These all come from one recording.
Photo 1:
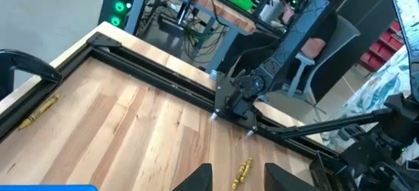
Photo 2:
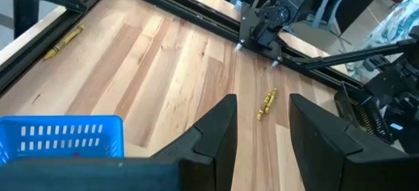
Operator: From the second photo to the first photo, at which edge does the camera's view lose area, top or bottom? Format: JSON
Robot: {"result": "bottom"}
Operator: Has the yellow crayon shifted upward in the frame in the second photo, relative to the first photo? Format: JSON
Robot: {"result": "yes"}
